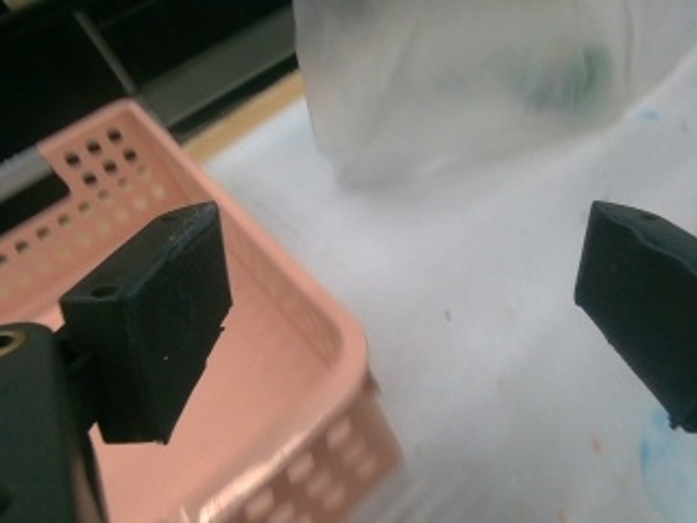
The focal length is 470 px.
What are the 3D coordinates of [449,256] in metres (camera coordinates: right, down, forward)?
(0.055, -0.003, 0.252)

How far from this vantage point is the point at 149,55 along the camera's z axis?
149.0cm

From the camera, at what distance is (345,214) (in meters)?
0.305

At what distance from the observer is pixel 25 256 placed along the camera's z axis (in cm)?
32.7

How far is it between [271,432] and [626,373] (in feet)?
0.470

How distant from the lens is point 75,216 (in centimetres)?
33.2

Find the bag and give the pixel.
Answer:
(462,75)

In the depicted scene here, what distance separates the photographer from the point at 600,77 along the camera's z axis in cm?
29.8

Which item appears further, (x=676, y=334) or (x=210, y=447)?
(x=210, y=447)

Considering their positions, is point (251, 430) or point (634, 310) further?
point (251, 430)

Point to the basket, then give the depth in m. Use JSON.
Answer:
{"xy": [288, 336], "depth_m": 0.249}

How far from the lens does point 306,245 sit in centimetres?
29.8

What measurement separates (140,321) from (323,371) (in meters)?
0.161

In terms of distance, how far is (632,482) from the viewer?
15.6 centimetres

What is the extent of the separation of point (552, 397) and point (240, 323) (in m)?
0.165

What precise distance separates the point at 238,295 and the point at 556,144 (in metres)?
0.212

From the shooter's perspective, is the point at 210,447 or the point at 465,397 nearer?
the point at 465,397

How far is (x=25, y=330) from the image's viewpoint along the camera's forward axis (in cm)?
7.4

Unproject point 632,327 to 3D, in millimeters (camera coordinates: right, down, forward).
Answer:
(54, 13, 86)
